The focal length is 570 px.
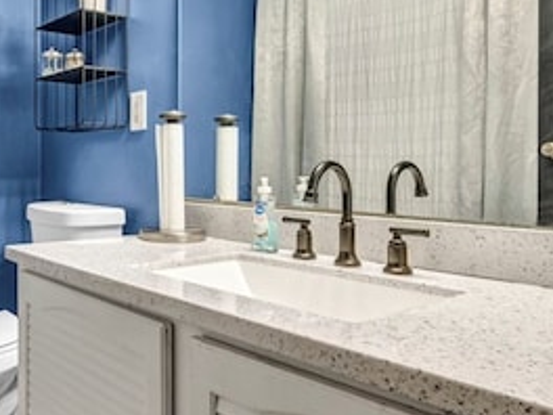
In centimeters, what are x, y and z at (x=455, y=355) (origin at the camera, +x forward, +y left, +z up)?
(67, -17, -15)

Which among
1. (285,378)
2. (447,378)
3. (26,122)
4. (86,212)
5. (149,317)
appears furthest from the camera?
(26,122)

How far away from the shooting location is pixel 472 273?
118 centimetres

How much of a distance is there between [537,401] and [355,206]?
2.70ft

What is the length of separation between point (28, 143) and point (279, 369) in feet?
6.43

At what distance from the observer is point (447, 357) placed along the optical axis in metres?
0.67

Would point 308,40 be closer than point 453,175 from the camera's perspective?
No

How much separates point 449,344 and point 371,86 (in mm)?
757

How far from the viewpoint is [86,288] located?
107 cm

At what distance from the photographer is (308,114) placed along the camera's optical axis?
4.79 ft

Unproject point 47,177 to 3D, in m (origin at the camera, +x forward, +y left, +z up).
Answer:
(2.35, 1.01, 0.13)

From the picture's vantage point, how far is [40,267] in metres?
1.17

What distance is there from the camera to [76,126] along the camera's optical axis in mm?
2131

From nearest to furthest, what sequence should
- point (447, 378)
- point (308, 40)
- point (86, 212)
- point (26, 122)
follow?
1. point (447, 378)
2. point (308, 40)
3. point (86, 212)
4. point (26, 122)

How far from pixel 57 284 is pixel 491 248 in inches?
32.9

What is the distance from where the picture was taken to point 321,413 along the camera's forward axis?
2.38ft

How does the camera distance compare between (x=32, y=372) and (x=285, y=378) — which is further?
(x=32, y=372)

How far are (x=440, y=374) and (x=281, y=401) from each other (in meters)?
0.23

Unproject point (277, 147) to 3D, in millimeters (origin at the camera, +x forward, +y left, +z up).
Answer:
(1519, 9, 159)

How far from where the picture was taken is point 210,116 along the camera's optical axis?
167cm

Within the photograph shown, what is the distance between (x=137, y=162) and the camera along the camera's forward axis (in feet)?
6.30

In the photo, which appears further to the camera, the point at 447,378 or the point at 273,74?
the point at 273,74

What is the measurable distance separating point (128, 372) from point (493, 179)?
75 cm
